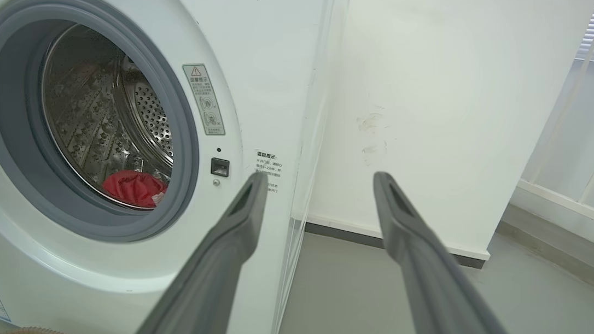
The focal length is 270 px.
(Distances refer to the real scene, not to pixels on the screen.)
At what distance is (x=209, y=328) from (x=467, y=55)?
962 mm

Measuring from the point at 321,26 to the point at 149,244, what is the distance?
39.2cm

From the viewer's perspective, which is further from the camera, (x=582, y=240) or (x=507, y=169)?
(x=582, y=240)

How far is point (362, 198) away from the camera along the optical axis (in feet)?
3.276

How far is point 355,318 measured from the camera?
0.735m

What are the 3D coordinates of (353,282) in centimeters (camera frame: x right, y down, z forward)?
(18.1, 37.3, 85.9)

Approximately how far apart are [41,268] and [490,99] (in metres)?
1.152

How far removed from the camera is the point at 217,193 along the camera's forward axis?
1.196ft

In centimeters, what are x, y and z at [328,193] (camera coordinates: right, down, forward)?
(12.3, 9.9, 102.1)

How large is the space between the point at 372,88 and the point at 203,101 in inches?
26.25

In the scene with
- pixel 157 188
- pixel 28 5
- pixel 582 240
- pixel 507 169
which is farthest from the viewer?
pixel 582 240

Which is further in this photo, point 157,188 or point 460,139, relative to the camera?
point 460,139

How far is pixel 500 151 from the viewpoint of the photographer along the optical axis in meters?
0.839

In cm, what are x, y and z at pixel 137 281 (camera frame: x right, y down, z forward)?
(-25.7, 18.4, 44.8)

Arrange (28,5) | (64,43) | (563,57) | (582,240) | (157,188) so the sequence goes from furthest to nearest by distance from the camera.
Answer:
(582,240), (563,57), (157,188), (64,43), (28,5)

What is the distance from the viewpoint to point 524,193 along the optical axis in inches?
53.04

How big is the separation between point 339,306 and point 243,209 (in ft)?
2.594

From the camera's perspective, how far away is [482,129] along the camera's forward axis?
82.9 centimetres

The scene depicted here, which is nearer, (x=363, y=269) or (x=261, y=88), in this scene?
(x=261, y=88)

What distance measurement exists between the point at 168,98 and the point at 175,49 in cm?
5.6

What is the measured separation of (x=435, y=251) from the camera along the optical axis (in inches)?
2.83

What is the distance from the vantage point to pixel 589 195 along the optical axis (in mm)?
1125

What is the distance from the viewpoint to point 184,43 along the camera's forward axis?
30.1cm
